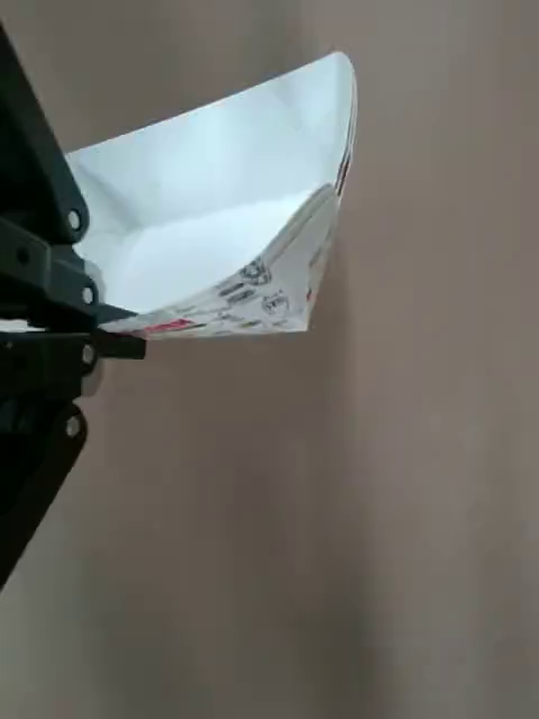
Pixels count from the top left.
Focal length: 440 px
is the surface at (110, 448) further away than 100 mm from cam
yes

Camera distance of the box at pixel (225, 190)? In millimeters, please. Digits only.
164

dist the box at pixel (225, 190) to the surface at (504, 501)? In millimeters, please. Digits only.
209

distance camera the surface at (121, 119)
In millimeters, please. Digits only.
248

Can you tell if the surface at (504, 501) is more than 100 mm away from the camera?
yes

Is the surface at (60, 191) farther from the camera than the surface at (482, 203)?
no

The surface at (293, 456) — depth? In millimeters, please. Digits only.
255

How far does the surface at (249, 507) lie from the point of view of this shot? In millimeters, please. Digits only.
266

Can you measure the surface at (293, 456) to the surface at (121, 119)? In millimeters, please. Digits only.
218

